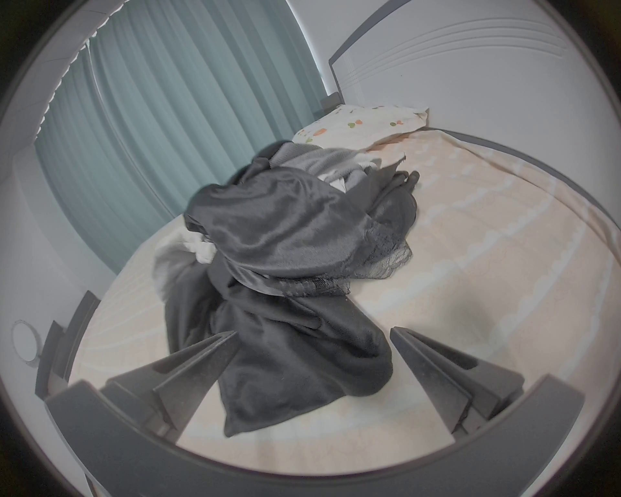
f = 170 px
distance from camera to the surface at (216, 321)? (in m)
I'd estimate 0.171 metres.

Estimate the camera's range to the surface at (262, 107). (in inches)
40.2 inches, roughly.

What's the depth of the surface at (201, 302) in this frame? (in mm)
That's 177 millimetres.

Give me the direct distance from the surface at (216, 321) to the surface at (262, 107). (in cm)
About 145.9 centimetres.

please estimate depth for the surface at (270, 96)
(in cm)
That's 97.9 centimetres.

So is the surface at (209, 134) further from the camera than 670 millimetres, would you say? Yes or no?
yes

